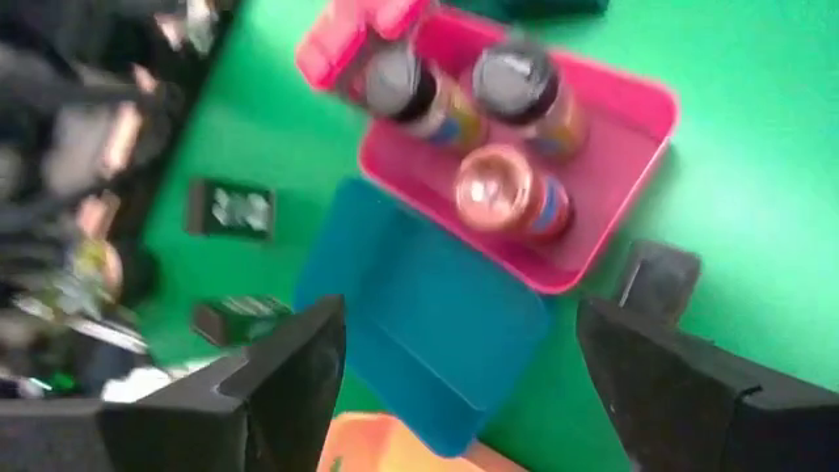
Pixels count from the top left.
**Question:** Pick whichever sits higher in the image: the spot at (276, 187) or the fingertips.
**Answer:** The spot at (276, 187)

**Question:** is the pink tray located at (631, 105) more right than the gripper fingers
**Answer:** Yes

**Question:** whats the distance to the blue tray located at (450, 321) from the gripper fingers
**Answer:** 24.2cm

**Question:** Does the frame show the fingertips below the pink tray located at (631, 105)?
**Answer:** Yes

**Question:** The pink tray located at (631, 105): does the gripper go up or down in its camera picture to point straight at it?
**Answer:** Up

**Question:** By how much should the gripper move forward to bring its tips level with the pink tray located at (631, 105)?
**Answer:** 17.7cm

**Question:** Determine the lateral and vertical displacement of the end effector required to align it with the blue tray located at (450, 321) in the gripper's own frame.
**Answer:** Right by 1.1cm; down by 12.9cm

